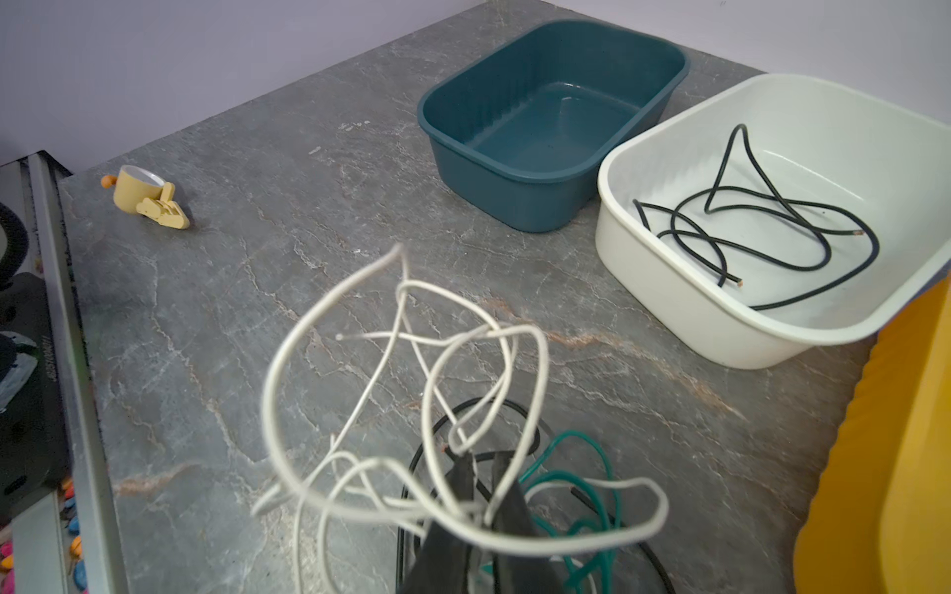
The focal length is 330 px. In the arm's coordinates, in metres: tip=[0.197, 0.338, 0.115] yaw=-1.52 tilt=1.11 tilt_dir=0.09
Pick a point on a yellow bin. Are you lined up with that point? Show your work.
Yellow bin: pixel (873, 543)
Where the gripper would land if lowered vertically: (491, 509)
Offset right in the image ≈ 0.133 m
Offset up in the image ≈ -0.015 m
Image right, in the arm's axes = (cos(yaw), sin(yaw)) = (cos(-1.52), sin(-1.52)) = (0.051, -0.999)
Image up, in the arm's axes = (-sin(yaw), cos(yaw)) = (0.999, 0.051)
Move = offset right × image right + offset up × image up = 0.133 × (0.051, -0.999) + (-0.015) × (0.999, 0.051) = (-0.008, -0.134) m
Goal = tip + move = (0.197, 0.338) + (-0.008, -0.134) = (0.189, 0.204) m
Distance to move = √((-0.008)² + (-0.134)²) = 0.134 m
Lined up (within 0.02 m)? 0.134 ≥ 0.02, so no
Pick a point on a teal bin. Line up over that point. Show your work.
Teal bin: pixel (523, 122)
Where the gripper would land if lowered vertically: (491, 509)
Offset right in the image ≈ 0.044 m
Offset up in the image ≈ 0.340 m
Image right, in the arm's axes = (cos(yaw), sin(yaw)) = (cos(-1.52), sin(-1.52)) = (0.051, -0.999)
Image up, in the arm's axes = (-sin(yaw), cos(yaw)) = (0.999, 0.051)
Move = offset right × image right + offset up × image up = 0.044 × (0.051, -0.999) + 0.340 × (0.999, 0.051) = (0.342, -0.027) m
Goal = tip + move = (0.197, 0.338) + (0.342, -0.027) = (0.539, 0.311) m
Distance to move = √(0.342² + (-0.027)²) = 0.343 m
Lined up before the move (within 0.02 m)? 0.343 ≥ 0.02, so no
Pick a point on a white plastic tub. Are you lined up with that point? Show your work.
White plastic tub: pixel (843, 149)
Where the gripper would land if lowered vertically: (491, 509)
Offset right in the image ≈ 0.298 m
Offset up in the image ≈ 0.231 m
Image right, in the arm's axes = (cos(yaw), sin(yaw)) = (cos(-1.52), sin(-1.52)) = (0.051, -0.999)
Image up, in the arm's axes = (-sin(yaw), cos(yaw)) = (0.999, 0.051)
Move = offset right × image right + offset up × image up = 0.298 × (0.051, -0.999) + 0.231 × (0.999, 0.051) = (0.246, -0.286) m
Goal = tip + move = (0.197, 0.338) + (0.246, -0.286) = (0.443, 0.052) m
Distance to move = √(0.246² + (-0.286)²) = 0.377 m
Lined up (within 0.02 m)? 0.377 ≥ 0.02, so no
